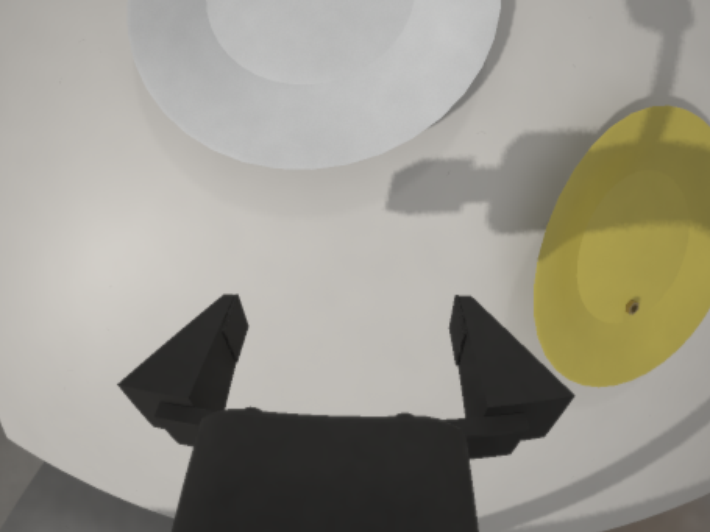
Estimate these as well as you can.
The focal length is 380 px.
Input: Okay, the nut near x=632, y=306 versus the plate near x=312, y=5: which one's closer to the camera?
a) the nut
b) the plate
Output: b)
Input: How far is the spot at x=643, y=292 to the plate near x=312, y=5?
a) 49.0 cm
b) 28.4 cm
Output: b)
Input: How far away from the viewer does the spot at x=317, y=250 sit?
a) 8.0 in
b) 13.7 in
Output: a)
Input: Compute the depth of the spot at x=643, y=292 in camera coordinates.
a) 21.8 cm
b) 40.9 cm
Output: a)
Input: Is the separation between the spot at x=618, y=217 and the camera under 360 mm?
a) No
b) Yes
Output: b)
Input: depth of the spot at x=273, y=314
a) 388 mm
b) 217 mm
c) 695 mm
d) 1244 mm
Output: b)
